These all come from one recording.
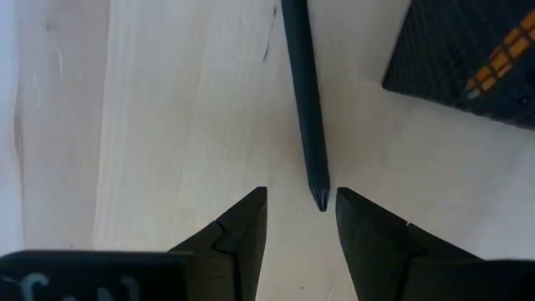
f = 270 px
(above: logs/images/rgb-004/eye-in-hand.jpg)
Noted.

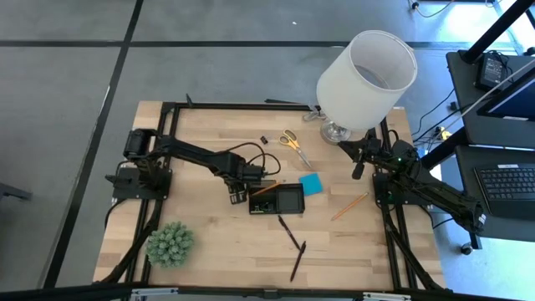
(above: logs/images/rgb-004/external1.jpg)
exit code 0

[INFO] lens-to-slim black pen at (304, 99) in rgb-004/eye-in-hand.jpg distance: 11.5 centimeters
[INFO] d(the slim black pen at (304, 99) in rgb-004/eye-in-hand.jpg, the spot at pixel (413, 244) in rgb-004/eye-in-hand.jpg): 7.1 centimeters
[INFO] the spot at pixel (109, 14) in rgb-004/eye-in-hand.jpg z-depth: 12.2 centimeters
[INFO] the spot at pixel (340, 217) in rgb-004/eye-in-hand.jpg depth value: 8.9 centimeters
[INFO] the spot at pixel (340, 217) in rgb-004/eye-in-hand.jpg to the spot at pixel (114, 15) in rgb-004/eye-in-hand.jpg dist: 13.0 centimeters
